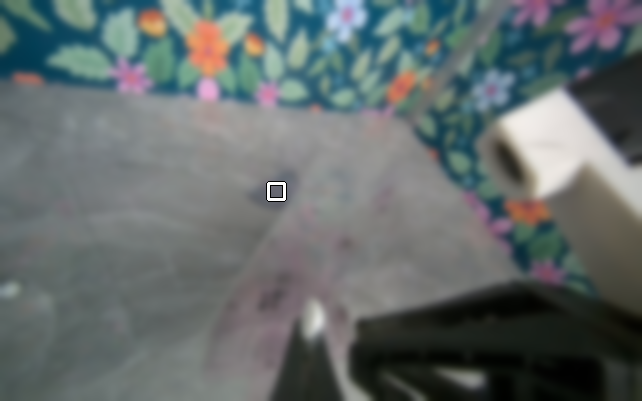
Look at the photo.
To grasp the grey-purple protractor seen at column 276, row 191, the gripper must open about 54 millimeters.
